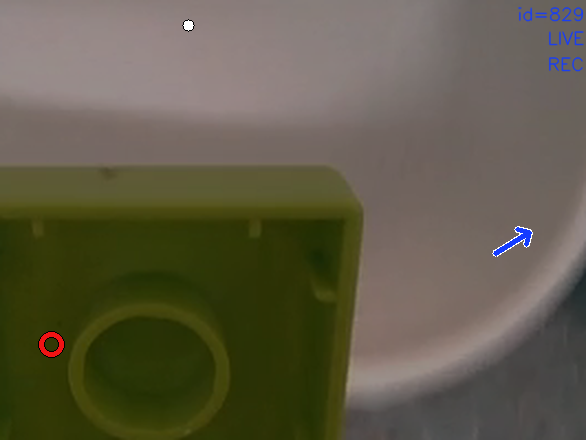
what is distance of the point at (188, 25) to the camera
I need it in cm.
Approximately 21 cm.
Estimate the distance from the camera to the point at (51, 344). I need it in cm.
Approximately 7 cm.
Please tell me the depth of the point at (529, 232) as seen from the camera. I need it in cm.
Approximately 18 cm.
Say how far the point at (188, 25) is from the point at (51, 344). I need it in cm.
Approximately 15 cm.
